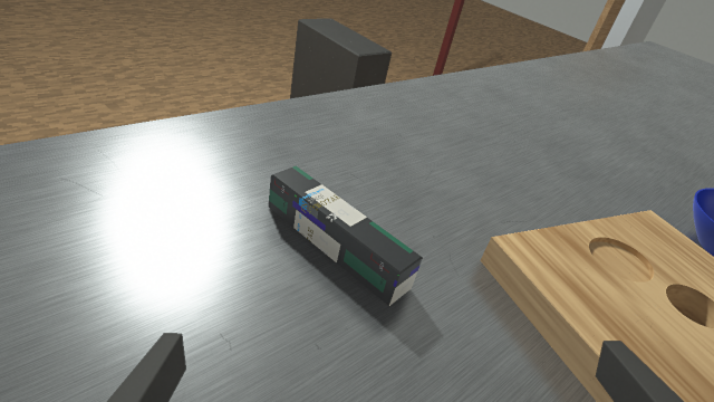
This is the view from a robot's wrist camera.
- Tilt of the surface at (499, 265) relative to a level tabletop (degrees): 90
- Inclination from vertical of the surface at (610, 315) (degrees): 90
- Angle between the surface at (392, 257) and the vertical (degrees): 89
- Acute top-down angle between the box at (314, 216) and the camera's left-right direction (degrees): 43
